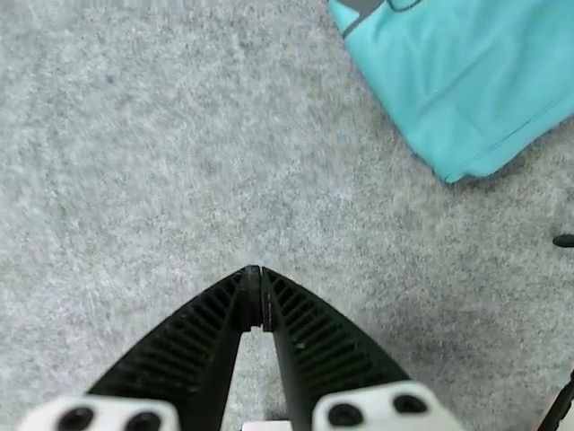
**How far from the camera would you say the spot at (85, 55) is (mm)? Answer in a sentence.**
The spot at (85, 55) has a depth from the camera of 218 mm.

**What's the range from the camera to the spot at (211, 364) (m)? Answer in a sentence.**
The spot at (211, 364) sits 0.089 m from the camera.

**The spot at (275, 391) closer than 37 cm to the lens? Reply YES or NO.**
YES

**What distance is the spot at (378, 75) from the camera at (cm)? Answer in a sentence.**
The spot at (378, 75) sits 19.9 cm from the camera.

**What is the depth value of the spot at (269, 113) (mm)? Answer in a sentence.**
From the viewpoint of this photo, the spot at (269, 113) is 222 mm away.

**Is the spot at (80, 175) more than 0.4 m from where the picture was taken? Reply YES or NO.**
NO

